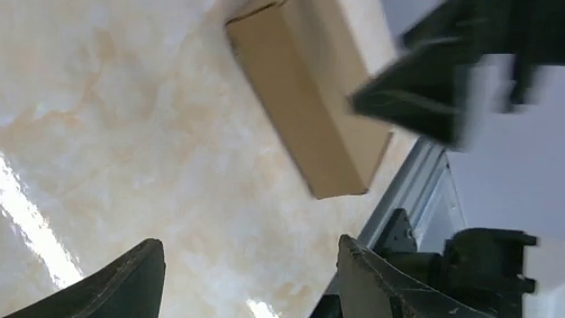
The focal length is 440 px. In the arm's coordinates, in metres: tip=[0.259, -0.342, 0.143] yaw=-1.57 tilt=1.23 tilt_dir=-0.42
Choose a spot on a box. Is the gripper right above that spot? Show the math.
Box: at (297, 51)
Where the gripper would land: (69, 254)
Gap right in the image ≈ 0.140 m
Gap up in the image ≈ 0.152 m
Image right, in the arm's axes = (cos(yaw), sin(yaw)) = (cos(-1.57), sin(-1.57)) = (0.001, -1.000)
Image up, in the arm's axes = (-sin(yaw), cos(yaw)) = (1.000, 0.001)
Move = gap right × image right + gap up × image up = 0.140 × (0.001, -1.000) + 0.152 × (1.000, 0.001) = (0.152, -0.140) m
Target = tip + move = (0.259, -0.342) + (0.152, -0.140) = (0.411, -0.482) m
Distance to move = √(0.152² + (-0.140)²) = 0.207 m
Lined up (within 0.02 m)? 0.207 ≥ 0.02, so no
